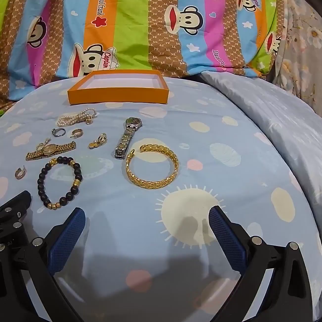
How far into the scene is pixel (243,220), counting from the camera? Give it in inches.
5.2 in
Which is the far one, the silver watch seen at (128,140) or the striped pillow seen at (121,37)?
the striped pillow
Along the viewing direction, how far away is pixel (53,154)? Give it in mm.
164 mm
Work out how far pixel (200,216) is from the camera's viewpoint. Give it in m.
0.132 m
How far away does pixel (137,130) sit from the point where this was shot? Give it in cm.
21.5 cm
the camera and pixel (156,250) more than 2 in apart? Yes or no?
yes
